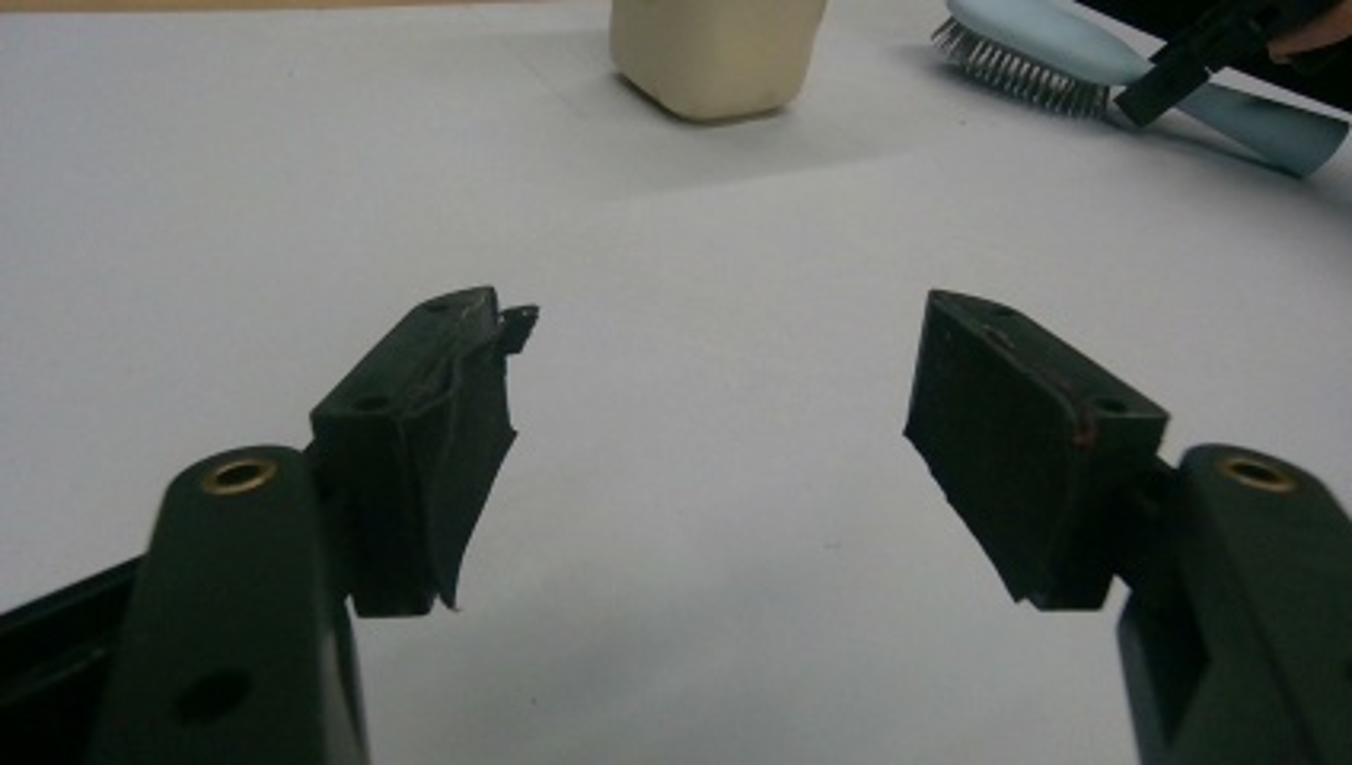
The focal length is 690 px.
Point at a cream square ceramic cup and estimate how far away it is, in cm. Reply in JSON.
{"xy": [712, 55], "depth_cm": 29.9}
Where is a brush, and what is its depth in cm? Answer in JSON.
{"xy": [1021, 43], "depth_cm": 39.8}
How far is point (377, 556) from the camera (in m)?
0.079
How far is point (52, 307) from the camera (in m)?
0.187
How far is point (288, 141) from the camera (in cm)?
26.7
